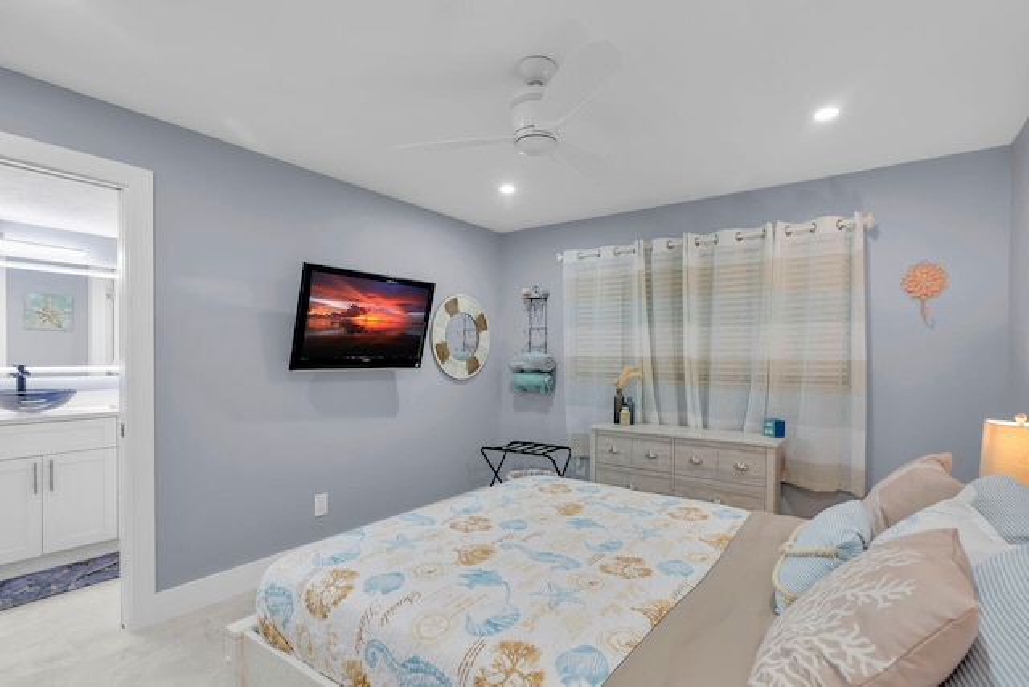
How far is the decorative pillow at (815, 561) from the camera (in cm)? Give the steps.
Endpoints: (772, 582), (867, 511)
True size ≈ 32.4 cm
Size in pixels = √((867 − 772)² + (582 − 511)²) = 119 px
Focal length ≈ 500 px
Depth = focal length × true size / size in pixels = 500 × 32.4 / 119 = 136.1 cm
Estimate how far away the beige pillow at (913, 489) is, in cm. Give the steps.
Endpoints: (865, 508), (952, 463)
True size ≈ 31.8 cm
Size in pixels = √((952 − 865)² + (508 − 463)²) = 98 px
Depth = focal length × true size / size in pixels = 500 × 31.8 / 98 = 162.2 cm
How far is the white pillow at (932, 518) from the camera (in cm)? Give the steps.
Endpoints: (870, 546), (976, 492)
True size ≈ 31.3 cm
Size in pixels = √((976 − 870)² + (546 − 492)²) = 119 px
Depth = focal length × true size / size in pixels = 500 × 31.3 / 119 = 131.5 cm
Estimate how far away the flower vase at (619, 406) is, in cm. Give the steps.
Endpoints: (619, 389), (619, 424)
True size ≈ 26.6 cm
Size in pixels = 424 − 389 = 35 px
Depth = focal length × true size / size in pixels = 500 × 26.6 / 35 = 380.0 cm
